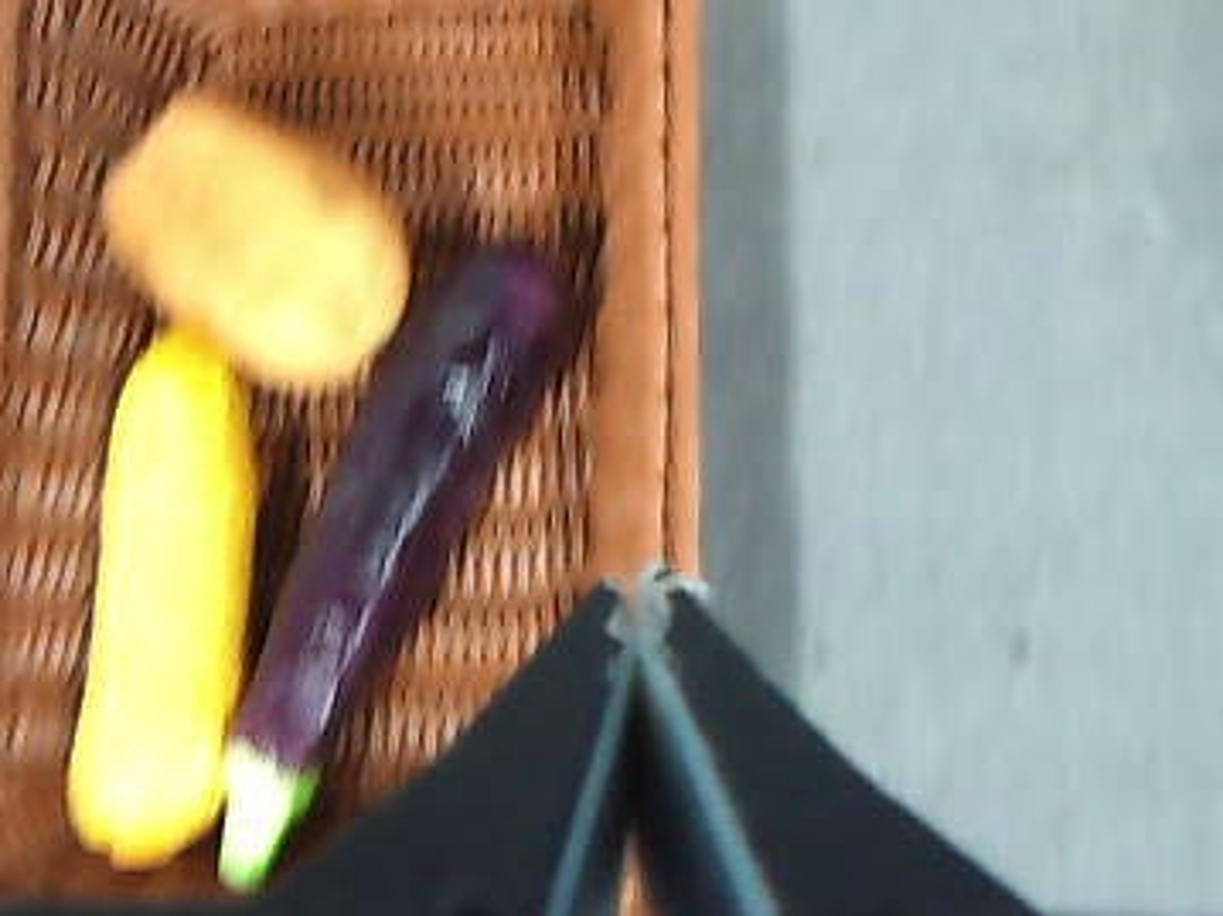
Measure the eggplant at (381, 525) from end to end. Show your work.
Real size ≈ 16.0 cm
Edge pixels: (226, 815), (531, 248)
Apparent size = √((531 − 226)² + (815 − 248)²) = 644 px
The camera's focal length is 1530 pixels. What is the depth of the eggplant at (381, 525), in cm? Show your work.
Distance = focal length × real size ÷ apparent size = 1530 × 16.0 ÷ 644 = 38.0 cm
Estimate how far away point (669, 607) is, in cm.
12.1
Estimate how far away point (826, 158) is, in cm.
44.1
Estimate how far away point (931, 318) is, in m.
0.428
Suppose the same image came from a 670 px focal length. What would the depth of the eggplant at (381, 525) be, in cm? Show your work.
Distance = focal length × real size ÷ apparent size = 670 × 16.0 ÷ 644 = 16.6 cm
